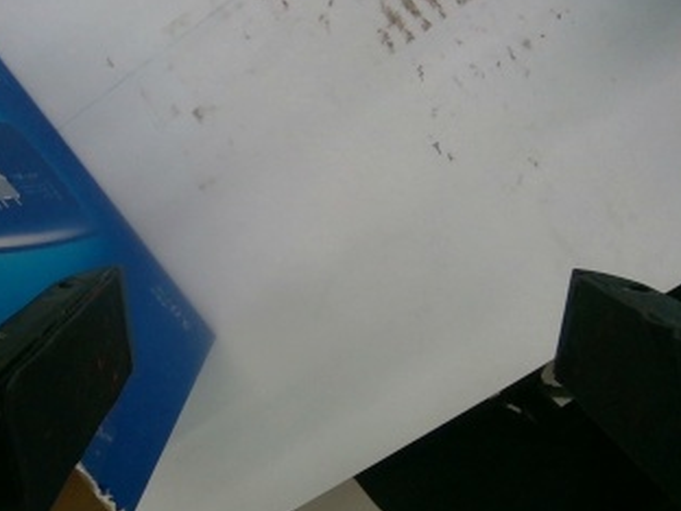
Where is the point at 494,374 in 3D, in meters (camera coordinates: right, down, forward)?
(0.102, 0.080, 0.330)

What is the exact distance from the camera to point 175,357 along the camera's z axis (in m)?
0.24

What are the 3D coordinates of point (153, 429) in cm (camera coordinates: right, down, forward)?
(-7.6, 7.1, 18.6)

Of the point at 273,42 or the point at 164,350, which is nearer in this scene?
the point at 164,350

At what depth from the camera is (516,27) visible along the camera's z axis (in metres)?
0.28

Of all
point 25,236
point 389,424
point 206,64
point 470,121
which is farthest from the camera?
point 389,424

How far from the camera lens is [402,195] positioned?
0.973ft

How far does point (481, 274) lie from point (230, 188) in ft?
0.55

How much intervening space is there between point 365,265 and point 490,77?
133 millimetres

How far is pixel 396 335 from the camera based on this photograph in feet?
1.04

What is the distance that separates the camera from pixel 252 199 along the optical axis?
287mm

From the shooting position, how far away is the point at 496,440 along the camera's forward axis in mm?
484

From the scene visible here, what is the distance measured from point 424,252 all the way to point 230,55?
167 millimetres

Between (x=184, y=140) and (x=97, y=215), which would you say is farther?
(x=184, y=140)

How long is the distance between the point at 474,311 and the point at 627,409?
0.788 ft

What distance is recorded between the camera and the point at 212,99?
273mm

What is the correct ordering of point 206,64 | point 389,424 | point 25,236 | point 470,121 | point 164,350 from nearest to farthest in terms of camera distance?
point 25,236 < point 164,350 < point 206,64 < point 470,121 < point 389,424

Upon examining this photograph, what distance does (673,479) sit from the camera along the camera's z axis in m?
0.07

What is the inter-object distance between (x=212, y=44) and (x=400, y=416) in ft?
0.87

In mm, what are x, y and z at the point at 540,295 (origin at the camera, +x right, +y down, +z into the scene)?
(129, 26, 321)

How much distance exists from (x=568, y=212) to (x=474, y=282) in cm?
7.2

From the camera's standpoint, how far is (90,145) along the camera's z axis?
10.69 inches
